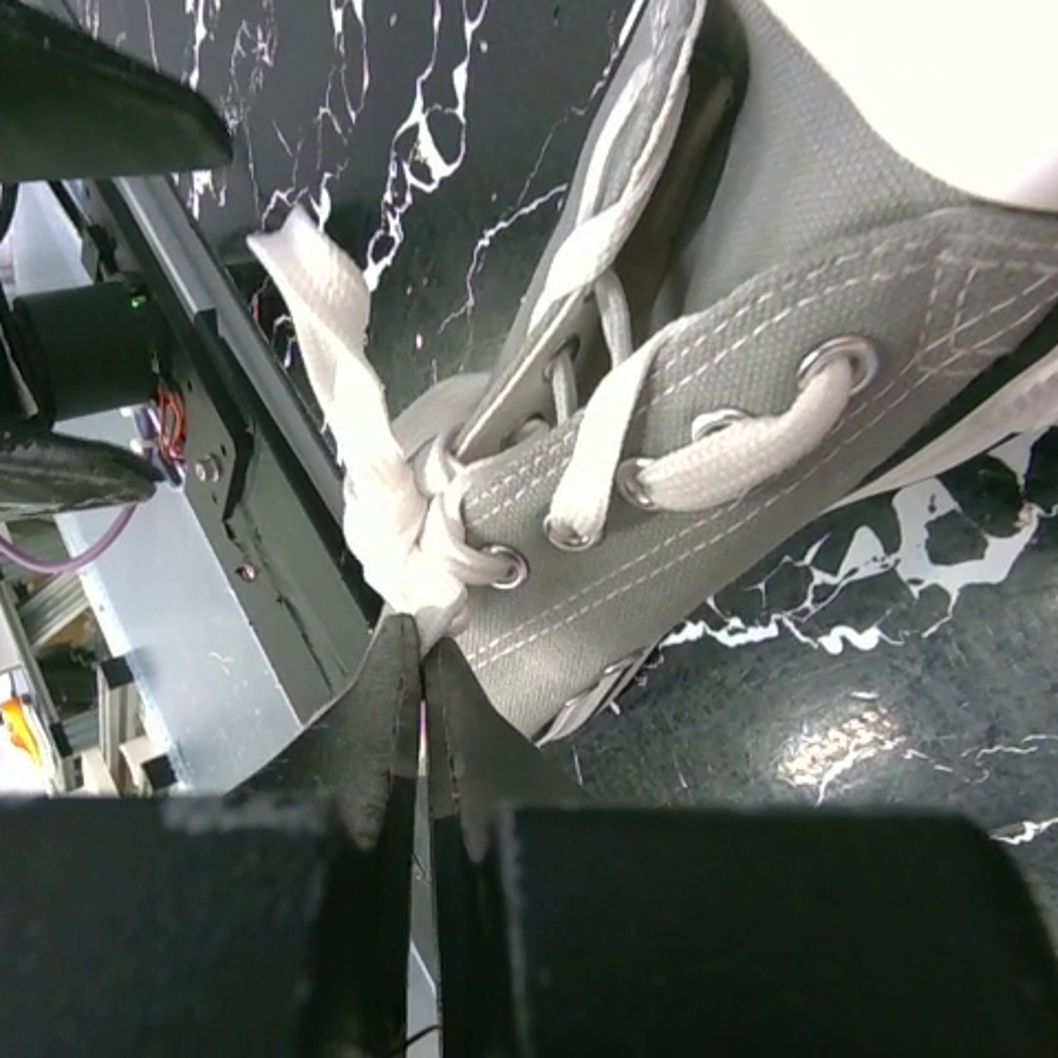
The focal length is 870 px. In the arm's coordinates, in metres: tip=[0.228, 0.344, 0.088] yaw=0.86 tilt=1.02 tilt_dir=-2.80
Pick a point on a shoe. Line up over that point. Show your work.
Shoe: pixel (765, 296)
Where the gripper would land: (490, 625)
Error right in the image: about 0.043 m
Error up in the image: about 0.063 m
Image right, in the arm's axes = (cos(yaw), sin(yaw)) = (cos(0.86), sin(0.86)) = (0.652, 0.758)
Image up, in the arm's axes = (-sin(yaw), cos(yaw)) = (-0.758, 0.652)
Move = error right * image right + error up * image up = 0.043 * (0.652, 0.758) + 0.063 * (-0.758, 0.652) = (-0.020, 0.074) m
New position = tip + move = (0.228, 0.344) + (-0.020, 0.074) = (0.208, 0.418) m
Distance to move = sqrt((-0.020)^2 + 0.074^2) = 0.077 m
Lined up to begin with (within 0.02 m)? 0.077 >= 0.02, so no
